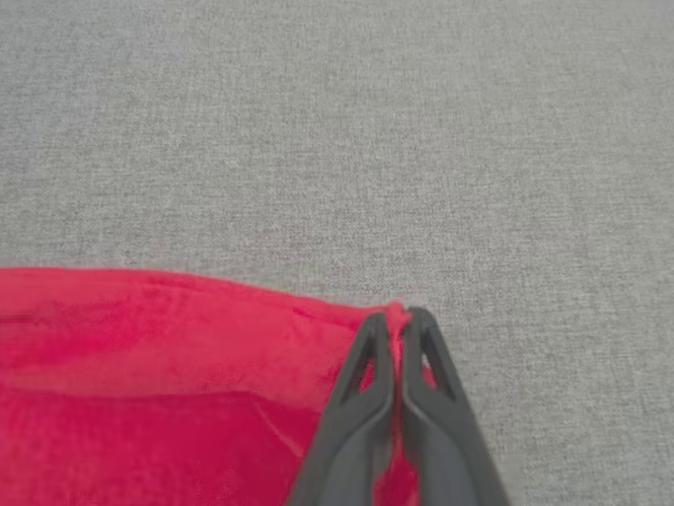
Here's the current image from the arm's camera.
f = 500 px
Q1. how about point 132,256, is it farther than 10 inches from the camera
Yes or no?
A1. No

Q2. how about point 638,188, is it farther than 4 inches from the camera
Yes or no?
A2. Yes

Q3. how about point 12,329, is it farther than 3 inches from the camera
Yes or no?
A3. Yes

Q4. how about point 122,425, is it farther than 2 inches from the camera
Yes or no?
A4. Yes

